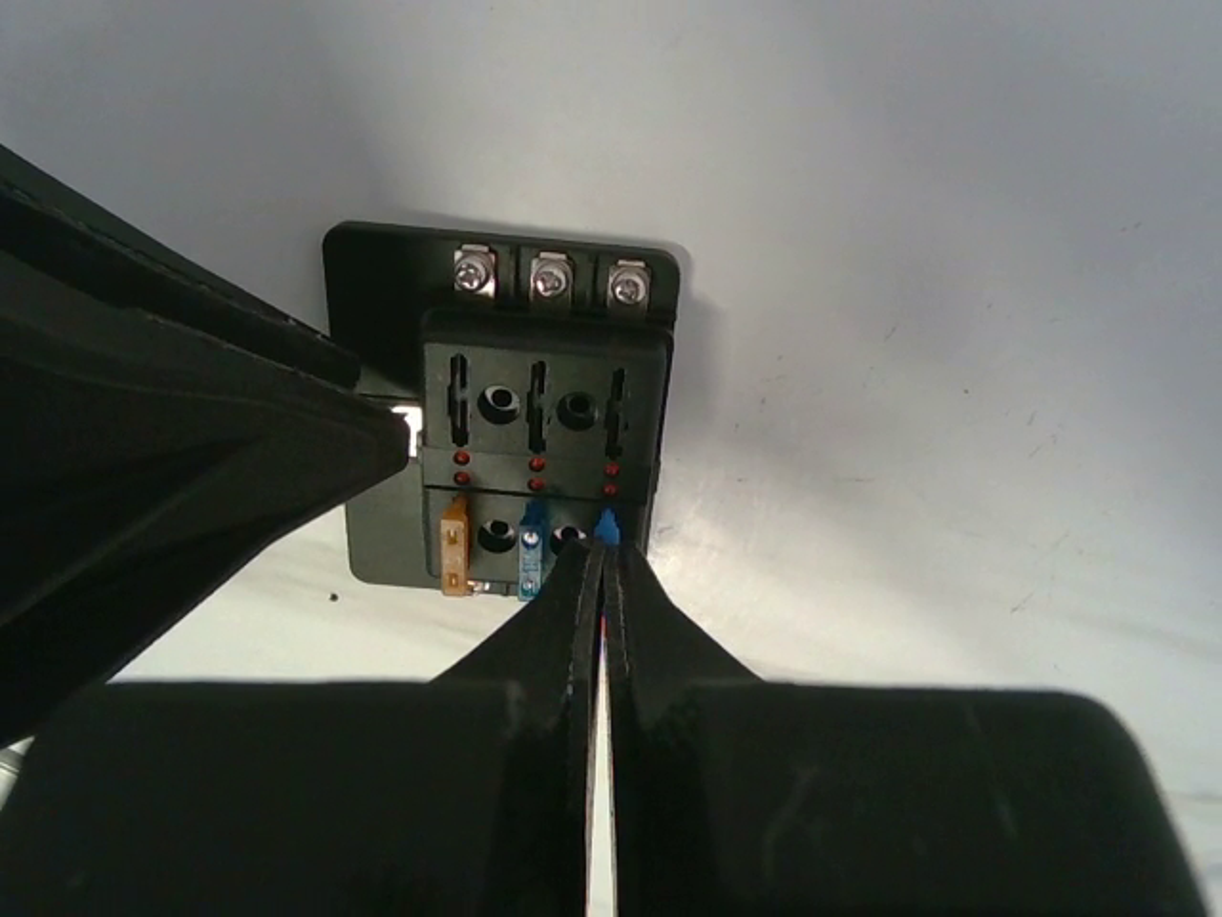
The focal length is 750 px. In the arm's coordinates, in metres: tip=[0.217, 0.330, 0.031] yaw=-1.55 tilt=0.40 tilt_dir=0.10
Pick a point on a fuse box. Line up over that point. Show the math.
Fuse box: at (541, 430)
Going straight down, the gripper lands at: (595, 493)
Gap right in the picture ≈ -0.010 m
Gap up in the picture ≈ 0.023 m
Picture right, in the arm's axes = (cos(yaw), sin(yaw)) = (cos(-1.55), sin(-1.55)) = (0.021, -1.000)
Picture up, in the arm's axes = (-sin(yaw), cos(yaw)) = (1.000, 0.021)
Move = gap right × picture right + gap up × picture up = -0.010 × (0.021, -1.000) + 0.023 × (1.000, 0.021) = (0.023, 0.010) m
Target = tip + move = (0.217, 0.330) + (0.023, 0.010) = (0.240, 0.340) m
Length of the move = √(0.023² + 0.010²) = 0.025 m
Lined up to begin with (within 0.02 m)? 0.025 ≥ 0.02, so no
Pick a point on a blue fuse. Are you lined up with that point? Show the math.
Blue fuse: at (533, 545)
Going straight down, the gripper lands at: (595, 493)
Gap right in the picture ≈ -0.011 m
Gap up in the picture ≈ 0.000 m
Picture right, in the arm's axes = (cos(yaw), sin(yaw)) = (cos(-1.55), sin(-1.55)) = (0.021, -1.000)
Picture up, in the arm's axes = (-sin(yaw), cos(yaw)) = (1.000, 0.021)
Move = gap right × picture right + gap up × picture up = -0.011 × (0.021, -1.000) + 0.000 × (1.000, 0.021) = (0.000, 0.011) m
Target = tip + move = (0.217, 0.330) + (0.000, 0.011) = (0.217, 0.341) m
Length of the move = √(0.000² + 0.011²) = 0.011 m
Lined up (within 0.02 m)? 0.011 < 0.02, so yes
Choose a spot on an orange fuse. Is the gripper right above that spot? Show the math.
Orange fuse: at (455, 549)
Going straight down, the gripper lands at: (595, 493)
Gap right in the picture ≈ -0.027 m
Gap up in the picture ≈ 0.002 m
Picture right, in the arm's axes = (cos(yaw), sin(yaw)) = (cos(-1.55), sin(-1.55)) = (0.021, -1.000)
Picture up, in the arm's axes = (-sin(yaw), cos(yaw)) = (1.000, 0.021)
Move = gap right × picture right + gap up × picture up = -0.027 × (0.021, -1.000) + 0.002 × (1.000, 0.021) = (0.001, 0.027) m
Target = tip + move = (0.217, 0.330) + (0.001, 0.027) = (0.218, 0.357) m
Length of the move = √(0.001² + 0.027²) = 0.027 m
Lined up (within 0.02 m)? 0.027 ≥ 0.02, so no
